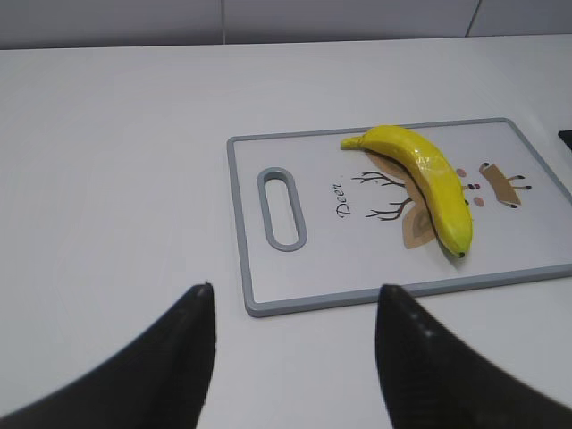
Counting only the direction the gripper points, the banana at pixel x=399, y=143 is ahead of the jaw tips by 14.5 inches.
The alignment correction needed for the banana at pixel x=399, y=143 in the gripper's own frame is 4.6 inches right and 1.4 inches down.
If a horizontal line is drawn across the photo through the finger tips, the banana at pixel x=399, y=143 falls above it.
